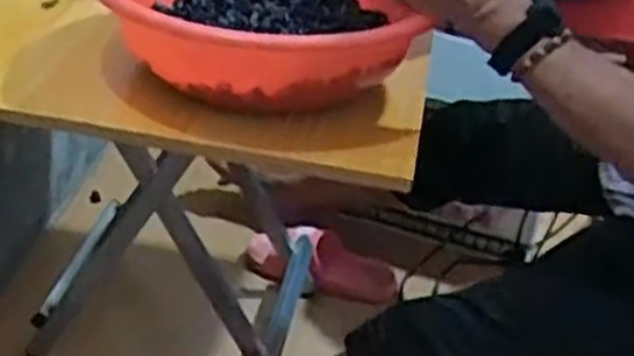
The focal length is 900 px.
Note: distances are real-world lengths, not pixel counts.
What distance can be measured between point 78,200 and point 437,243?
2.047 feet

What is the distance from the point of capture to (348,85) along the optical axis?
82.4 cm

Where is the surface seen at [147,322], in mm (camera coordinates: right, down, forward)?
(-276, 235, 1449)

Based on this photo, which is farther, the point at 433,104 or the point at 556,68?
the point at 433,104

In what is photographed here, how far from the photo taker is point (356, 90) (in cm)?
83.7

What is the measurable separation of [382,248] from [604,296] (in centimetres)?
63.8

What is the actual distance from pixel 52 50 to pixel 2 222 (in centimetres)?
34.3

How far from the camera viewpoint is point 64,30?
3.269 ft

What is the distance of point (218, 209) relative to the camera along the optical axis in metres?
1.62

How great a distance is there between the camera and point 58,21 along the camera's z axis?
1.04m

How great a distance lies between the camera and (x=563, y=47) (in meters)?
0.79

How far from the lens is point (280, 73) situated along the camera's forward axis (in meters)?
0.78

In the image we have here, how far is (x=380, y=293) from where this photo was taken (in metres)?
1.46

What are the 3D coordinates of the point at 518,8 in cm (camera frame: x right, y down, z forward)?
(17.3, -14.7, 78.7)

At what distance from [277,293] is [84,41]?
21.43 inches

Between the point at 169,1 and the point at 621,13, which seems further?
the point at 621,13

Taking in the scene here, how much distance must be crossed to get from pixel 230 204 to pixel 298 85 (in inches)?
32.00

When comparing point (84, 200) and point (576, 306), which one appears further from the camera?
point (84, 200)

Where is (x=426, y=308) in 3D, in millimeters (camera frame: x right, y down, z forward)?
(112, 135, 953)

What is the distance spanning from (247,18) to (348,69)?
164mm

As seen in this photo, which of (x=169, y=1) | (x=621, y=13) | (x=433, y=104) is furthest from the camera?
(x=621, y=13)

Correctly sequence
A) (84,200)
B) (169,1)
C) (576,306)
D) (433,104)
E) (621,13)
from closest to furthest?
(576,306) < (169,1) < (433,104) < (84,200) < (621,13)

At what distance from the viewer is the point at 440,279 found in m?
1.48
